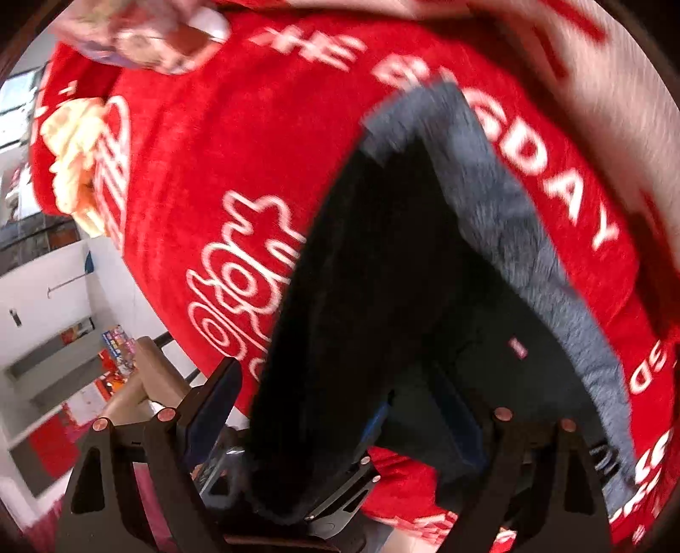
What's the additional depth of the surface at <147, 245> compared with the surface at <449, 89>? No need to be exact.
0.14 metres.

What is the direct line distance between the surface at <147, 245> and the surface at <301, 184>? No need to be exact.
0.22 metres.

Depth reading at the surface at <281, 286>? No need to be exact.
0.19 metres.

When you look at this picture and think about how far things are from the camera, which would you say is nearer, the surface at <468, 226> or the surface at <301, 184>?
The surface at <468, 226>.

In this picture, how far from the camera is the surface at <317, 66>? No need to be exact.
0.13 metres.

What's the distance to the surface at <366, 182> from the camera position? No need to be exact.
0.13 metres.

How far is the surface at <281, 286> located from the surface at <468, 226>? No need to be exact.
0.14 metres.

